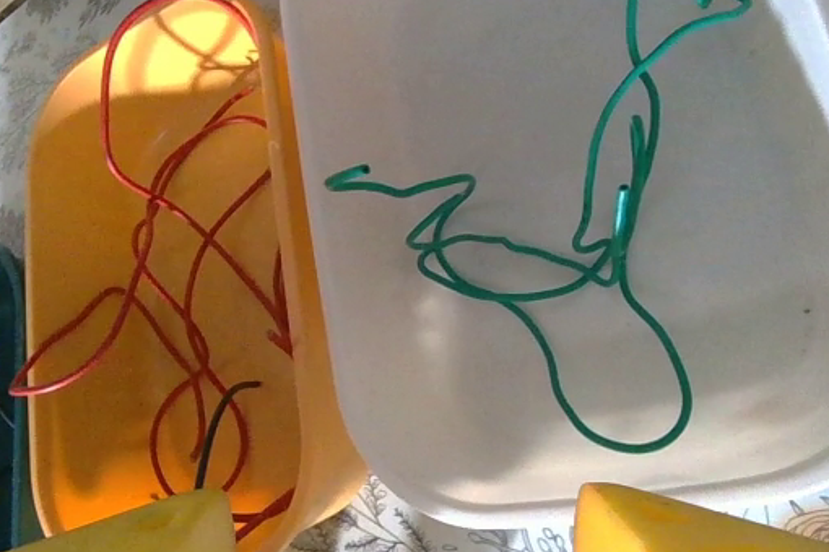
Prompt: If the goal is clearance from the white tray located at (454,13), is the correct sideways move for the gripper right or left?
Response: left

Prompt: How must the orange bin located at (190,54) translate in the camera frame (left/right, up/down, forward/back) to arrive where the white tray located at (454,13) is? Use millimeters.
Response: right 127, then up 6, then back 32

